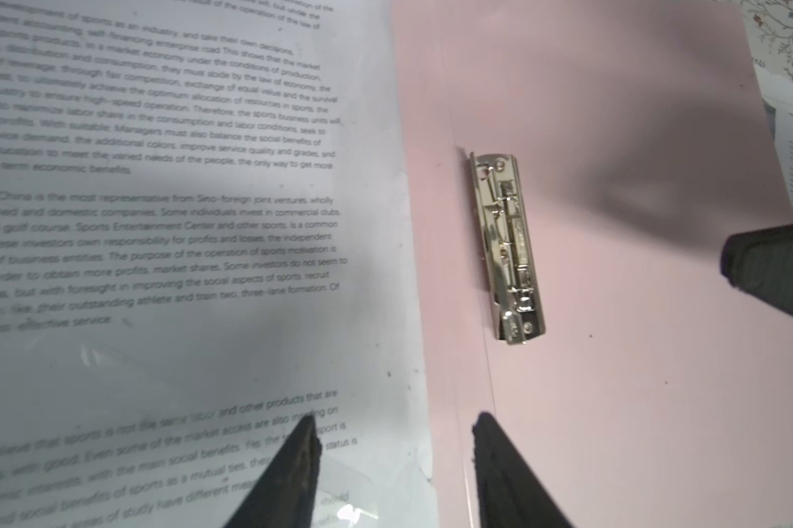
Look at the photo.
The folder is the target; the vertical direction the silver metal clip needs to travel in the image is down.
For the folder to get to the silver metal clip, it must be dragged across the image to the left.
